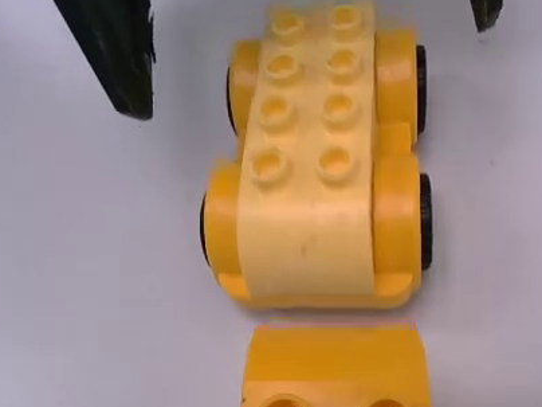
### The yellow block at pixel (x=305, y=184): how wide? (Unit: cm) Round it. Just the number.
3

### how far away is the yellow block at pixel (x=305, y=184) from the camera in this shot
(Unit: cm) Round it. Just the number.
12

